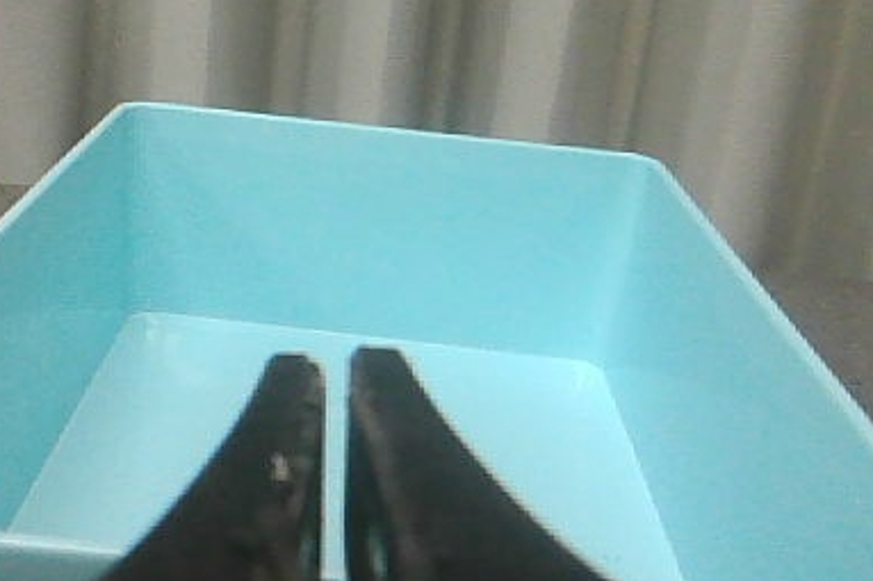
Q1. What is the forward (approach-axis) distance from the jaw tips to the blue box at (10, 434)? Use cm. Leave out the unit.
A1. 21.0

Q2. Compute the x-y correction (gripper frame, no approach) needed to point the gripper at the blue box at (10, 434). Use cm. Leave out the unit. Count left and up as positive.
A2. (10.0, -13.3)

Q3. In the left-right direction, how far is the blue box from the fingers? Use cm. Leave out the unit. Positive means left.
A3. 10.0

